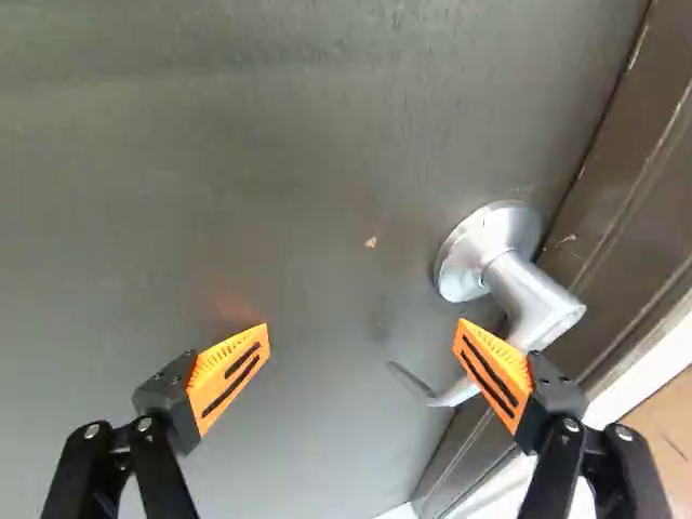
[request] How far is the spot at (520, 457) from me, looking through this camera? Use m. Number only.
[reply] 0.32
[request] Depth ordering question: the spot at (481, 116) in front of the spot at (133, 430) relative to the camera? Reply YES or NO.
[reply] NO
[request] what is distance of the spot at (371, 244) to the camera
Use m. Number only.
[reply] 0.16
